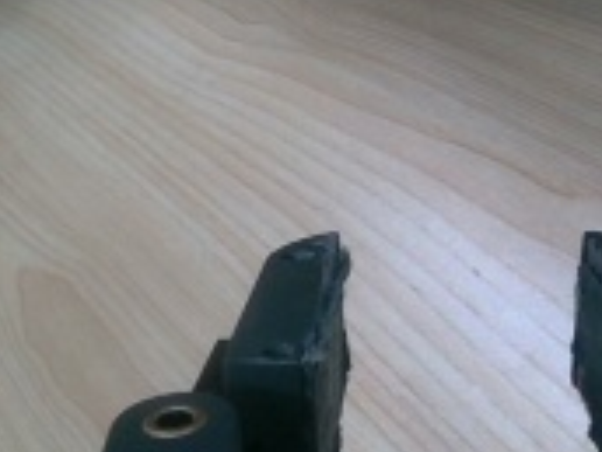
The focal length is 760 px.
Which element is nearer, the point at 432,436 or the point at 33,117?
the point at 432,436

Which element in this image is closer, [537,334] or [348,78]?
[537,334]

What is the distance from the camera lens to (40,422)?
0.244m

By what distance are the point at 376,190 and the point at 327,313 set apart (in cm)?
15.5

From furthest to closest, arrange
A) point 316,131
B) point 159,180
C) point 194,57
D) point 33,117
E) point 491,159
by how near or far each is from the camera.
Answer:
point 33,117 → point 194,57 → point 159,180 → point 316,131 → point 491,159

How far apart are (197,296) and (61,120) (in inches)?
4.95

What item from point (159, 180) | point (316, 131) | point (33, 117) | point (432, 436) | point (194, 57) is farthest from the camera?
point (33, 117)

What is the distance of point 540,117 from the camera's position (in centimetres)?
22.4

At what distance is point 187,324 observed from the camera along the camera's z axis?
0.241 m

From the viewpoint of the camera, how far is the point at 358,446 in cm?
19.2

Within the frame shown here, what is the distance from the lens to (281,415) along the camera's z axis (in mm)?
74

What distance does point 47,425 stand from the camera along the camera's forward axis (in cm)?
24.3

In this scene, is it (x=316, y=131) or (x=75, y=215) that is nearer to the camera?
(x=316, y=131)

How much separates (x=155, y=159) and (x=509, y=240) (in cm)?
14.2

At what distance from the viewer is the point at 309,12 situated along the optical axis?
11.84 inches

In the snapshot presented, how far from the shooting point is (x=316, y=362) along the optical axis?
0.244ft

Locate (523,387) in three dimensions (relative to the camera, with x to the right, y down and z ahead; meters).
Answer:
(0.055, 0.040, 0.181)

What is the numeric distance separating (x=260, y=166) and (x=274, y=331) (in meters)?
0.189

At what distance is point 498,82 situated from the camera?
23.9 cm

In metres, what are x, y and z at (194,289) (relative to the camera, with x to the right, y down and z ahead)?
(-0.033, 0.020, 0.247)

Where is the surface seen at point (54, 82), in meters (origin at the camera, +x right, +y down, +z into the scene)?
(-0.106, -0.062, 0.350)

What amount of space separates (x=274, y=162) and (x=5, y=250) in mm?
111
